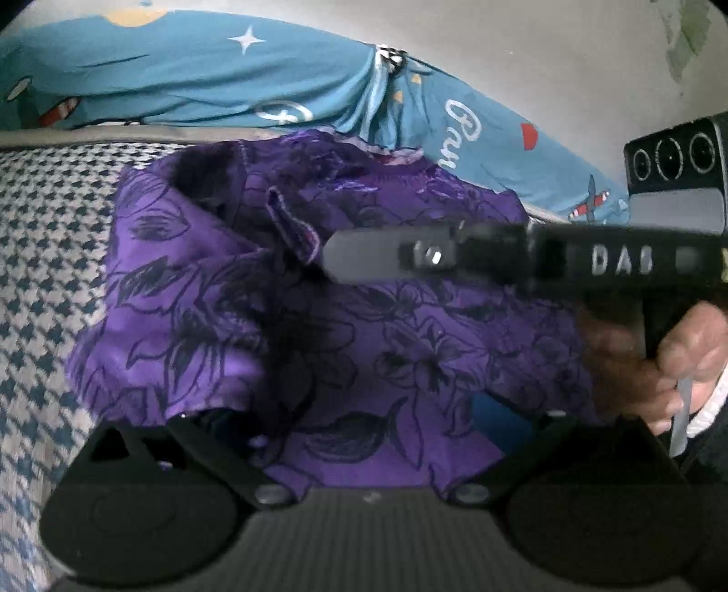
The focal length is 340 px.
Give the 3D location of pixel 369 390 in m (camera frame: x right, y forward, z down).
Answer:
(-0.002, 0.202, 0.047)

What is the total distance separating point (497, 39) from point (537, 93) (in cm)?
16.6

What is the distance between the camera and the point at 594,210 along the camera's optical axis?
2.373ft

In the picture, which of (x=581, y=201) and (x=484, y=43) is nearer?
(x=484, y=43)

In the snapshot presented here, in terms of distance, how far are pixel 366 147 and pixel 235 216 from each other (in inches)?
9.23

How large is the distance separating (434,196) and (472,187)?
0.381 ft

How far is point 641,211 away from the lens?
0.135m

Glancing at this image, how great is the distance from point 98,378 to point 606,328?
22.7 centimetres

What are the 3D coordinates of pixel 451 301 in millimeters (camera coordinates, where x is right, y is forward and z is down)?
(70, 296, -10)

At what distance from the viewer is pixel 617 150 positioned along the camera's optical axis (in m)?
0.731

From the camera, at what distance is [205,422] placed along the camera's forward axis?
0.306 feet

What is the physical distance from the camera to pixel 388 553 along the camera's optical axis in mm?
45

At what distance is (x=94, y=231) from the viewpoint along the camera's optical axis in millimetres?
200

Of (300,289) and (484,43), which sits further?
(484,43)

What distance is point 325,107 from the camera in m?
0.396

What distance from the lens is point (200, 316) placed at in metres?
0.147

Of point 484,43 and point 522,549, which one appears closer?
point 522,549

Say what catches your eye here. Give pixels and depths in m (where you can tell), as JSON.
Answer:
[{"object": "blue printed sheet", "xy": [182, 78], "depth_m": 0.300}, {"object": "purple floral garment", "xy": [364, 328], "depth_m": 0.237}, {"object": "houndstooth bed cover", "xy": [50, 237]}]
